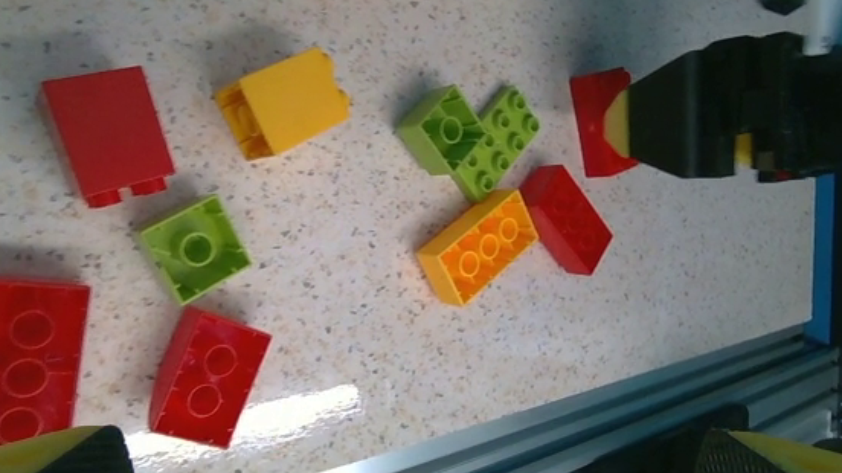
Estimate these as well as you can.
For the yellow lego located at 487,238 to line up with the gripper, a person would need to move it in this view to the left.
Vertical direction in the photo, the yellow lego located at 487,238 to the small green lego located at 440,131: up.
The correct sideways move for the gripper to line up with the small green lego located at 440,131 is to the right.
